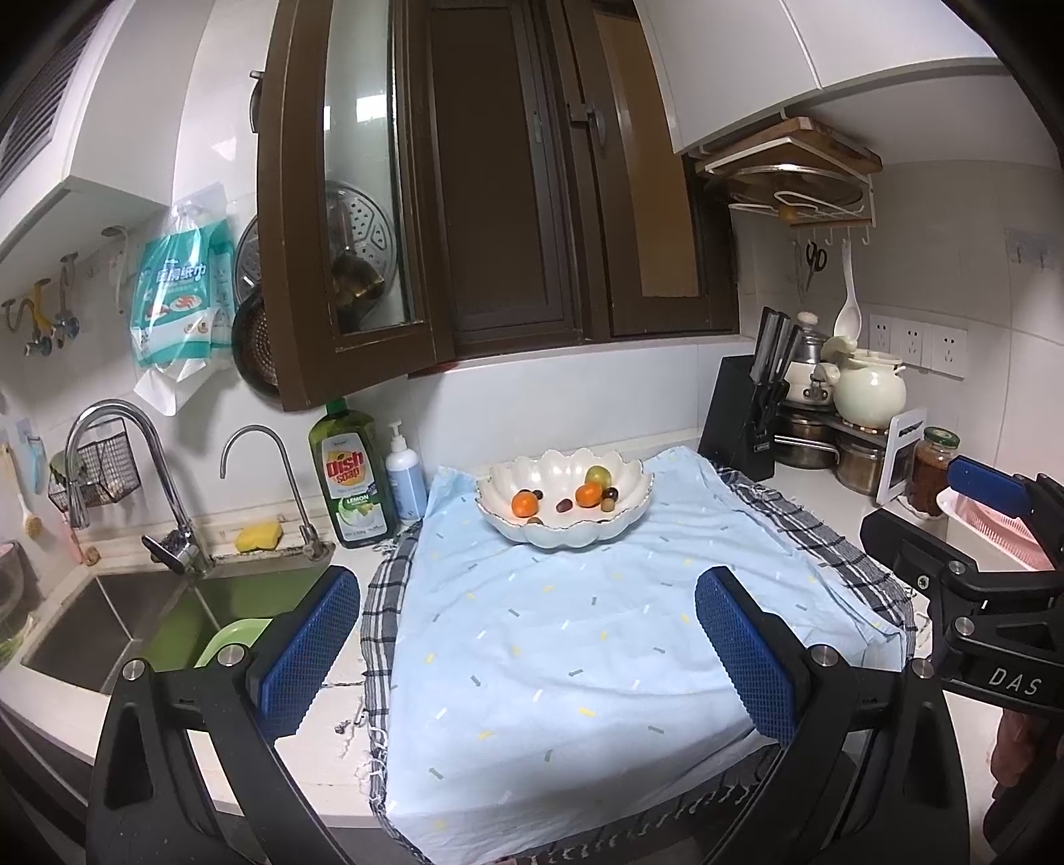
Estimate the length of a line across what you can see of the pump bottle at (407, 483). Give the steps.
Real size ≈ 17.4 cm
Endpoints: (391, 423), (418, 520)
Apparent size = √((418 - 391)² + (520 - 423)²) = 101 px
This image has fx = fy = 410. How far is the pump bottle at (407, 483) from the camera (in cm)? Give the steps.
Distance = focal length · real size / apparent size = 410 · 17.4 / 101 = 70.6 cm
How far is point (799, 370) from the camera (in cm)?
68.7
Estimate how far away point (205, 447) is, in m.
0.621
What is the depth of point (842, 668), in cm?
5.6
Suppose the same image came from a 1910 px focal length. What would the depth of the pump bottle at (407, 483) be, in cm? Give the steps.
Distance = focal length · real size / apparent size = 1910 · 17.4 / 101 = 329.0 cm
